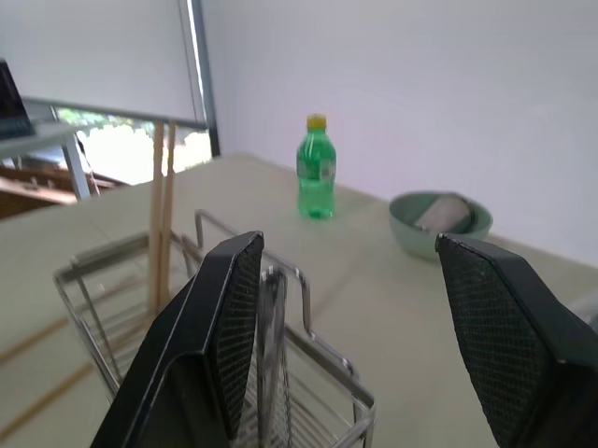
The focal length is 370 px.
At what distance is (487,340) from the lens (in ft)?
0.242

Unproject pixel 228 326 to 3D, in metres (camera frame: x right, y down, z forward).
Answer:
(-0.012, 0.018, 0.066)

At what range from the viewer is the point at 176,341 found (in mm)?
60

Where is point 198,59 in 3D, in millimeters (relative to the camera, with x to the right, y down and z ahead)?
(-260, -448, 995)

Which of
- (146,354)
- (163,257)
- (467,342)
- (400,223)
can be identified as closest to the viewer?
(146,354)

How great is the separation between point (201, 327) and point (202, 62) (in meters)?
1.073

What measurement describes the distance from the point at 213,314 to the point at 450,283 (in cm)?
6.3

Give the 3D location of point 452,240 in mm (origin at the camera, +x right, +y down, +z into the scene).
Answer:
(41, 4, 94)

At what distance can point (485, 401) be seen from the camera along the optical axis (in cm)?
7.5

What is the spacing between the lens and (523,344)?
0.062 meters

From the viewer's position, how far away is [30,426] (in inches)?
12.29

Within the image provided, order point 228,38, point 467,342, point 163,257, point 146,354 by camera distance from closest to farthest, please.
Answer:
point 146,354, point 467,342, point 163,257, point 228,38

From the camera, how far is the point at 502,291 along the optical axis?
0.228ft

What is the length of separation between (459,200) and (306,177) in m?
0.235

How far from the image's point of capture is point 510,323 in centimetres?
6.6

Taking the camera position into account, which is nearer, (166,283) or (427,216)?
(166,283)

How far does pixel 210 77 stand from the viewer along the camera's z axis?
100.3 cm

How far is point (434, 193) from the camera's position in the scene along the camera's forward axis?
0.571m

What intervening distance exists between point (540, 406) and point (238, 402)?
0.173 ft

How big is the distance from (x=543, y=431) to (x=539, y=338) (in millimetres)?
16

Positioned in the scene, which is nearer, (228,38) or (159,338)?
(159,338)

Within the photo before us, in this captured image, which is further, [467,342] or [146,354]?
[467,342]
